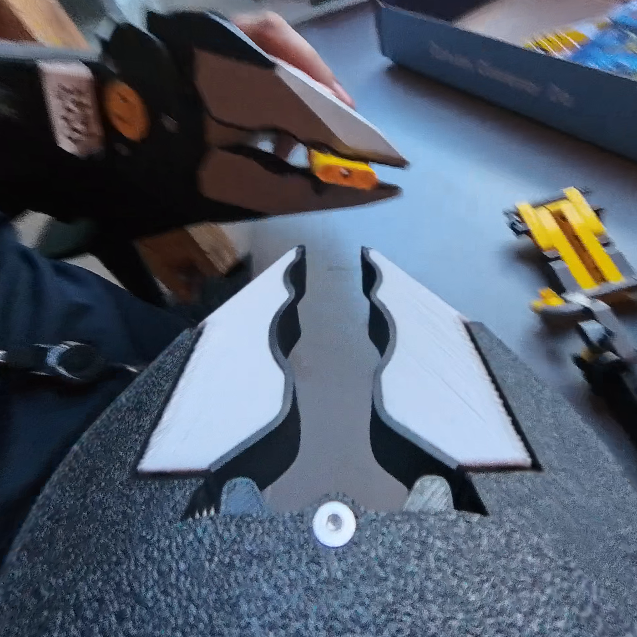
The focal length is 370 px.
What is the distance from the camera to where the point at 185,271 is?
1087 millimetres

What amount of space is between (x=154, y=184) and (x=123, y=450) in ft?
0.553

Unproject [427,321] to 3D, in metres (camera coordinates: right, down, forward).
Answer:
(0.029, 0.000, 0.096)

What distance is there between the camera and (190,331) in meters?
0.096

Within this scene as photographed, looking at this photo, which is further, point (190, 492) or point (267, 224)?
point (267, 224)

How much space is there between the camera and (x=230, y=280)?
436 millimetres

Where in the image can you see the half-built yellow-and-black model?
(609, 301)

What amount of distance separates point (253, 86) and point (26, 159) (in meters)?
0.098

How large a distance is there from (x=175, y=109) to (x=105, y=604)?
0.183 metres

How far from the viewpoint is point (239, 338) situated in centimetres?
9.2

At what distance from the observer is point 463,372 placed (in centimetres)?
8.1

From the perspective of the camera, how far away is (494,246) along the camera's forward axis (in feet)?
0.822

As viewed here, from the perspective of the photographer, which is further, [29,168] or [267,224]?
[267,224]

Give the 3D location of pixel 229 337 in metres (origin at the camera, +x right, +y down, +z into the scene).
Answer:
(-0.022, 0.004, 0.093)

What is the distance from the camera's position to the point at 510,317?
224mm

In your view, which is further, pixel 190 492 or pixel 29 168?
pixel 29 168

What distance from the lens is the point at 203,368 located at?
85mm

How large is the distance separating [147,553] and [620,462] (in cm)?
21.0
